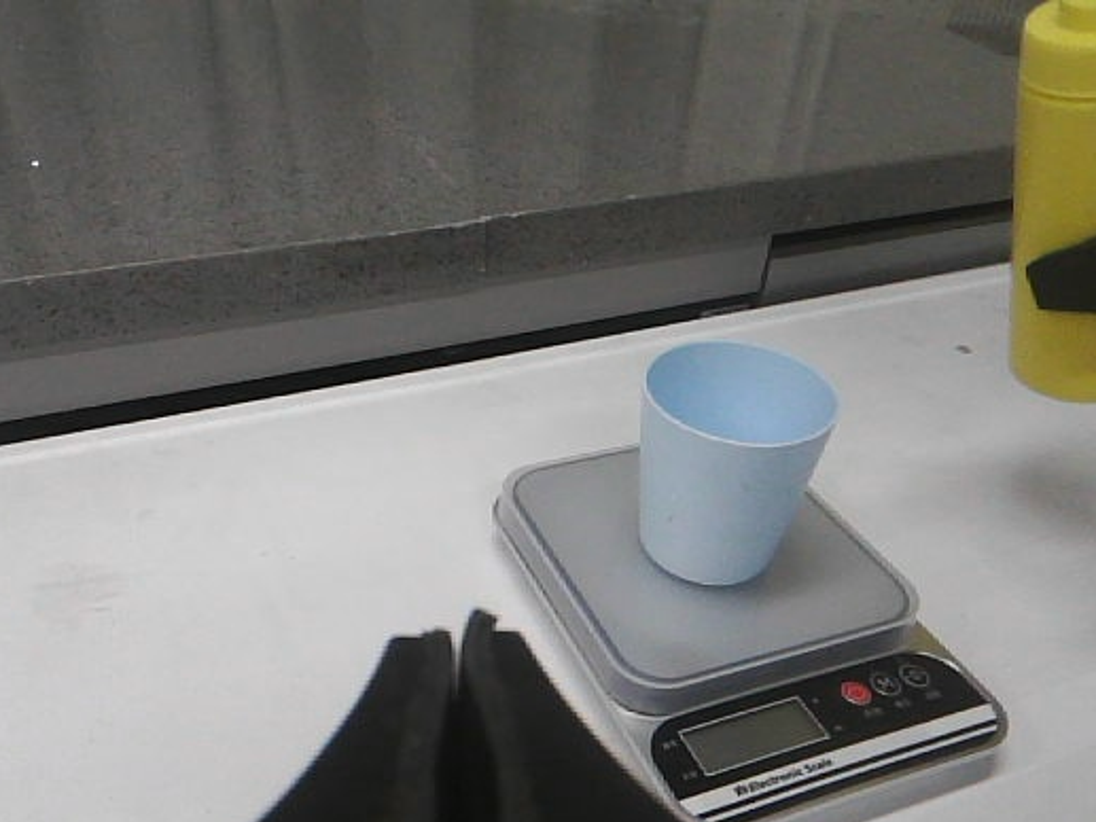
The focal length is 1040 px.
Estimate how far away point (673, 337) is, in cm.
68.3
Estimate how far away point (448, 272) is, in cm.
59.5
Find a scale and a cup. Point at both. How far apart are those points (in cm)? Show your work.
Scale: pixel (751, 636), depth ≈ 41.7 cm
Cup: pixel (732, 462), depth ≈ 38.8 cm
Difference in the image plane ≈ 7.1 cm
Depth difference = 41.7 − 38.8 = 2.9 cm
Straight-line distance = √(difference in the image plane² + depth difference²) = √(7.1² + 2.9²) = 7.7 cm
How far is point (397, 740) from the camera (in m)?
0.093
